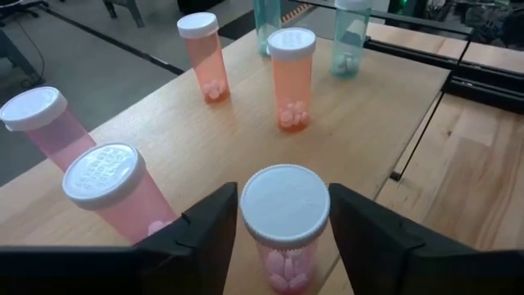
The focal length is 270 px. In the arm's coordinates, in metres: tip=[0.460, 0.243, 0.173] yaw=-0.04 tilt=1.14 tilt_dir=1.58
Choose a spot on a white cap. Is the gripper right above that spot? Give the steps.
White cap: at (285, 201)
Where the gripper would land: (291, 234)
Error right in the image ~ 0.000 m
Error up in the image ~ -0.018 m (measured in the arm's xy plane; from this camera angle, the point appears above the landing spot)
Image right, in the arm's axes = (cos(yaw), sin(yaw)) = (cos(-0.04), sin(-0.04)) = (0.999, -0.040)
Image up, in the arm's axes = (-sin(yaw), cos(yaw)) = (0.040, 0.999)
Move = error right * image right + error up * image up = 0.000 * (0.999, -0.040) + (-0.018) * (0.040, 0.999) = (-0.001, -0.018) m
Target = tip + move = (0.460, 0.243) + (-0.001, -0.018) = (0.459, 0.225) m
Length of the move = sqrt((-0.001)**2 + (-0.018)**2) = 0.018 m
Lined up (within 0.02 m)? 0.018 < 0.02, so yes
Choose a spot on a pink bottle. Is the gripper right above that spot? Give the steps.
Pink bottle: at (285, 217)
Where the gripper would land: (291, 234)
Error right in the image ~ -0.001 m
Error up in the image ~ -0.023 m (measured in the arm's xy plane; from this camera angle, the point appears above the landing spot)
Image right, in the arm's axes = (cos(yaw), sin(yaw)) = (cos(-0.04), sin(-0.04)) = (0.999, -0.040)
Image up, in the arm's axes = (-sin(yaw), cos(yaw)) = (0.040, 0.999)
Move = error right * image right + error up * image up = -0.001 * (0.999, -0.040) + (-0.023) * (0.040, 0.999) = (-0.002, -0.023) m
Target = tip + move = (0.460, 0.243) + (-0.002, -0.023) = (0.458, 0.220) m
Length of the move = sqrt((-0.002)**2 + (-0.023)**2) = 0.023 m
Lined up (within 0.02 m)? 0.023 >= 0.02, so no
